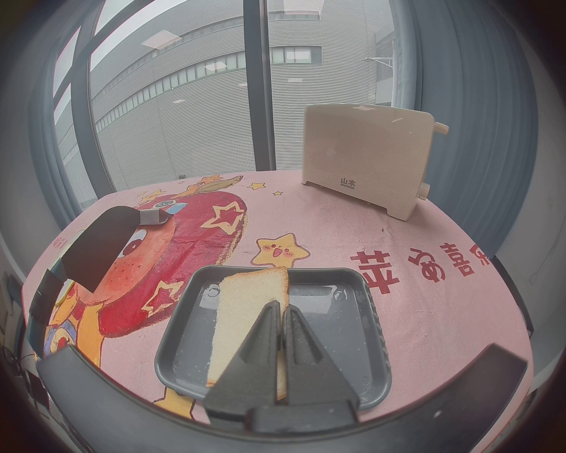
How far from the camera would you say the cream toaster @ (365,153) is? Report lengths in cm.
20.7 cm

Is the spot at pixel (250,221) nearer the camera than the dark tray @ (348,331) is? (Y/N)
N

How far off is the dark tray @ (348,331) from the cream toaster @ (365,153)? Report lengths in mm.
234 mm

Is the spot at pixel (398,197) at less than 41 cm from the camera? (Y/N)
Y

